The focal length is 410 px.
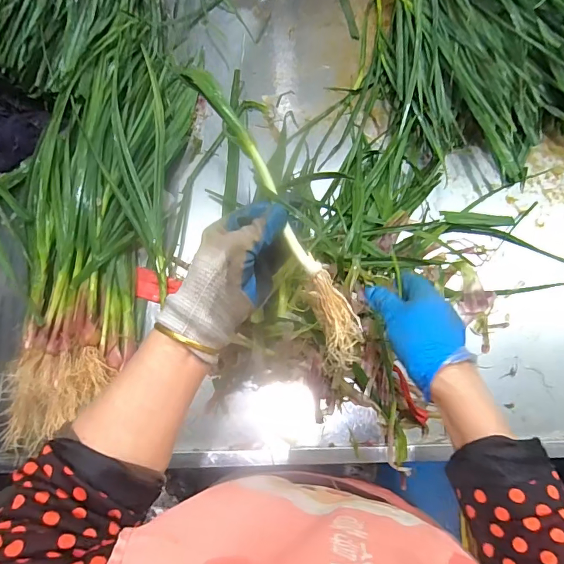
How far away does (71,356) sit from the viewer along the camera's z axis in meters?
0.543

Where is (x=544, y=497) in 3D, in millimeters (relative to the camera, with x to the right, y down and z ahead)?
(196, 161, 306)

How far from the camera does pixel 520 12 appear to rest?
0.592m

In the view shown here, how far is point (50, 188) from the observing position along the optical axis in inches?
23.28

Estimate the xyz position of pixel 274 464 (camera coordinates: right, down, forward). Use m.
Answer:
(-0.010, 0.223, 0.502)

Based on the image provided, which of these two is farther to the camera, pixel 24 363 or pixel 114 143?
pixel 114 143

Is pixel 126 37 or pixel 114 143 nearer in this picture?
pixel 114 143

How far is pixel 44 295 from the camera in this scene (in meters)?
0.568

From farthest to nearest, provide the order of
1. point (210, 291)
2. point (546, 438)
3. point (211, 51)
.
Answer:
point (211, 51) > point (546, 438) > point (210, 291)

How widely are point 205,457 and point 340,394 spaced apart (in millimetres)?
186

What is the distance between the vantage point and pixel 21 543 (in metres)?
0.258

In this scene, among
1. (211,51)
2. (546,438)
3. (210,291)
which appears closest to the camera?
(210,291)

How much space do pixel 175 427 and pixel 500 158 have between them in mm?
558

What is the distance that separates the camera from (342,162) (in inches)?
25.33

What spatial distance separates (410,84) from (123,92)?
437mm

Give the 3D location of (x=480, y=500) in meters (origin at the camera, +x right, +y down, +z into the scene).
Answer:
(0.156, 0.173, 0.323)

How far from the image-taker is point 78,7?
0.673m

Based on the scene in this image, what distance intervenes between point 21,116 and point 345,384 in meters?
0.668

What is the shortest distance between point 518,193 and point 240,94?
472 millimetres

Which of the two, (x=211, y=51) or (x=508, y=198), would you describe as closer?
(x=508, y=198)

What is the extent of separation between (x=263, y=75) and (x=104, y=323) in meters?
0.487

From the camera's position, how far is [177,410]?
0.335 metres

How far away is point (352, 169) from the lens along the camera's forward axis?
0.614m
